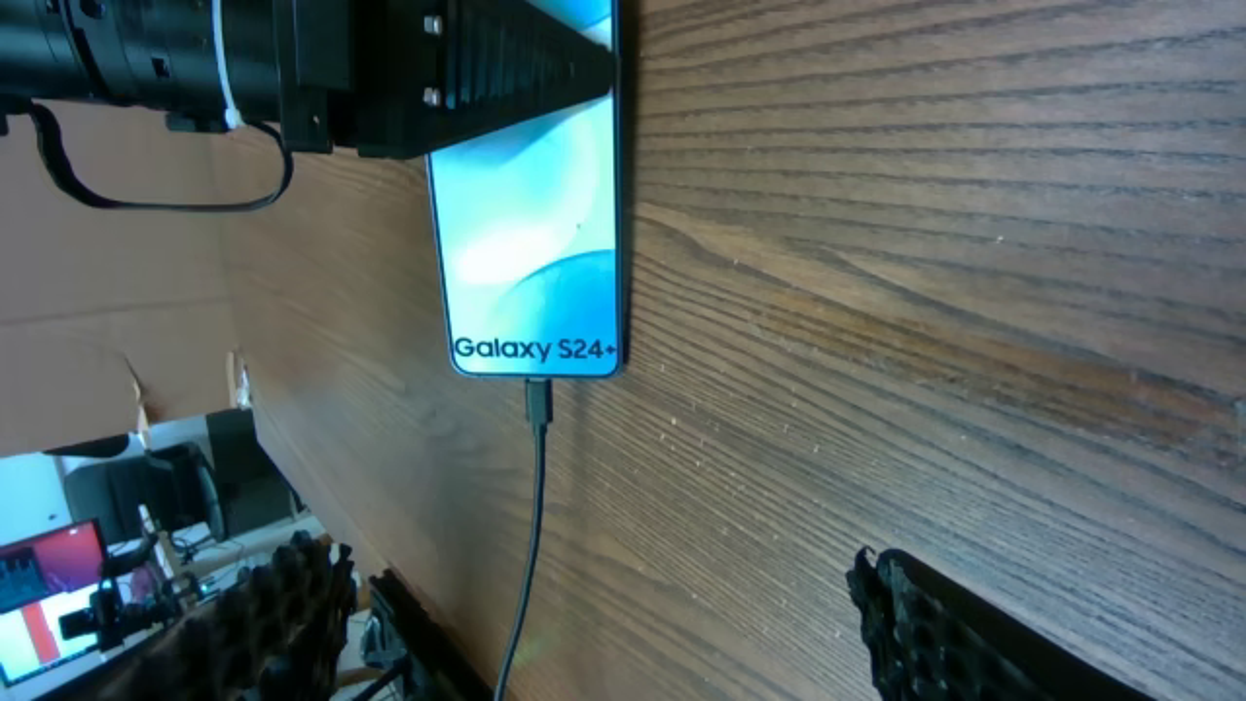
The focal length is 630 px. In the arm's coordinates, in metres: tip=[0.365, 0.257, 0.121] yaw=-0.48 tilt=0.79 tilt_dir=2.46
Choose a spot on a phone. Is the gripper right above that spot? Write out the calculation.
Phone: at (526, 182)
Where the gripper would land: (932, 380)
Offset right in the image: about -0.145 m
Offset up in the image: about 0.053 m
Image right, in the arm's axes = (cos(yaw), sin(yaw)) = (cos(-0.48), sin(-0.48)) = (0.887, -0.462)
Image up, in the arm's axes = (-sin(yaw), cos(yaw)) = (0.462, 0.887)
Move = offset right * image right + offset up * image up = -0.145 * (0.887, -0.462) + 0.053 * (0.462, 0.887) = (-0.104, 0.114) m
Target = tip + move = (0.365, 0.257) + (-0.104, 0.114) = (0.261, 0.371) m
Distance to move = sqrt((-0.104)^2 + 0.114^2) = 0.154 m
Lined up (within 0.02 m)? 0.154 >= 0.02, so no
